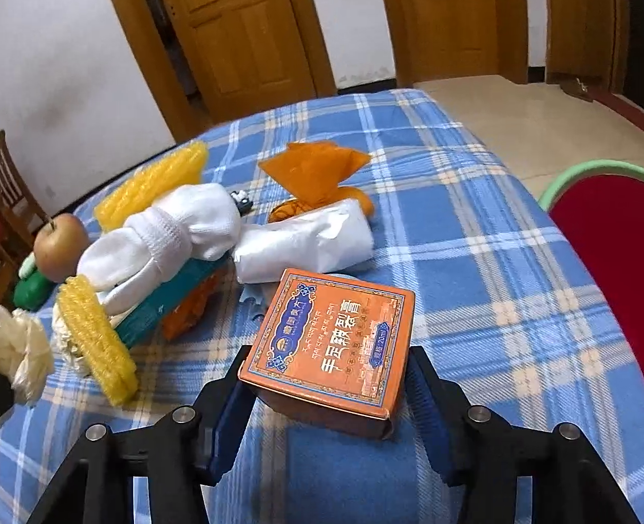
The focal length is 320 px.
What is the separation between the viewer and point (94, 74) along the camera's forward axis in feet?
3.96

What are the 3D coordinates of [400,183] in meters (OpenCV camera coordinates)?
(0.056, -0.056, 0.218)

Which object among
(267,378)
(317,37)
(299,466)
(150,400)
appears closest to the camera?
(267,378)

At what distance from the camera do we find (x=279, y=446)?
12.1 cm

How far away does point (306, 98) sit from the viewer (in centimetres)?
181.8

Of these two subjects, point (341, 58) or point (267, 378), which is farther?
point (341, 58)

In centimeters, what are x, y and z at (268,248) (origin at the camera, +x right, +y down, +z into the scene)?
(-2.5, -0.6, 14.6)

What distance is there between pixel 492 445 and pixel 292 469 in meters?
0.09

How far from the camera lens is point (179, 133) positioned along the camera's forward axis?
5.414ft

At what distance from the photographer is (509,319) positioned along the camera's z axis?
0.437ft

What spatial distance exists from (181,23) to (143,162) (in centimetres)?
95.1

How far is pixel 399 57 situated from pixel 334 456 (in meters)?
1.91

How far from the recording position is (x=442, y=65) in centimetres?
170.3

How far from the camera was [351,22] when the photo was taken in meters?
1.31

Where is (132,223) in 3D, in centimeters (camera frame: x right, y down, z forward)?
(-8.8, -1.8, 12.7)

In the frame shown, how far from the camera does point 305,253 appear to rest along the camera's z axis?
0.497 ft

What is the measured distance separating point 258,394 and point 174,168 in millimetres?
129

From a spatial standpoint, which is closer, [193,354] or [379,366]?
[379,366]

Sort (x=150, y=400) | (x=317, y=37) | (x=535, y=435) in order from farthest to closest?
(x=317, y=37)
(x=150, y=400)
(x=535, y=435)

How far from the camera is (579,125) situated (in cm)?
116.0

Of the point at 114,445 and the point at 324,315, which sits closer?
the point at 114,445

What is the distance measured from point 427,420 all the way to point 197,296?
0.14m

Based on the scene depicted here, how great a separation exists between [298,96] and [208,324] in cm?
196.1
